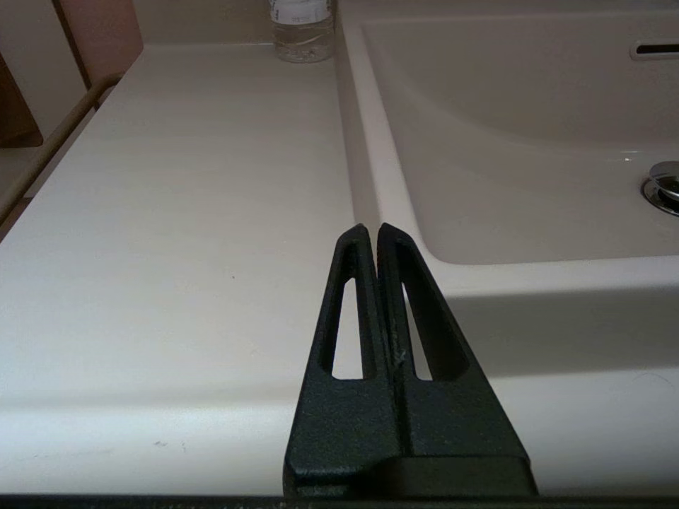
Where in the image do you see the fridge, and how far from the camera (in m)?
I don't see any fridge in this image.
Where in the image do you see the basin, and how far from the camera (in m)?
x=552, y=162, 0.486 meters
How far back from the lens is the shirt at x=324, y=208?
I don't see any shirt in this image.
